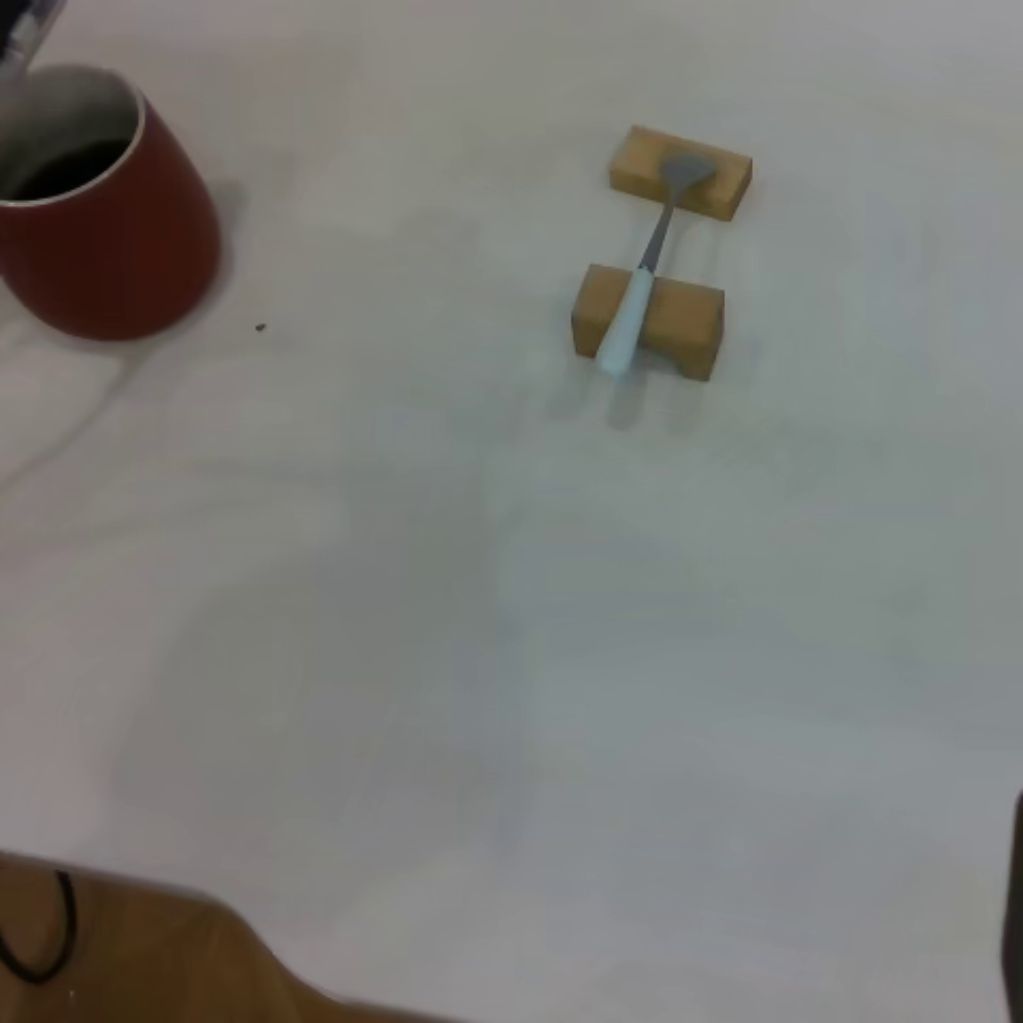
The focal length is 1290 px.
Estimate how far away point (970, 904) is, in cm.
45.4
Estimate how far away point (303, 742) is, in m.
0.484
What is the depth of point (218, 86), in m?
0.656
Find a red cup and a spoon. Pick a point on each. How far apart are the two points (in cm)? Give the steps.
Red cup: pixel (111, 239), depth ≈ 52.7 cm
Spoon: pixel (685, 171), depth ≈ 60.6 cm
Difference in the image plane ≈ 23.7 cm
Depth difference = 60.6 − 52.7 = 7.9 cm
Distance = √(difference in the image plane² + depth difference²) = √(23.7² + 7.9²) = 25.0 cm
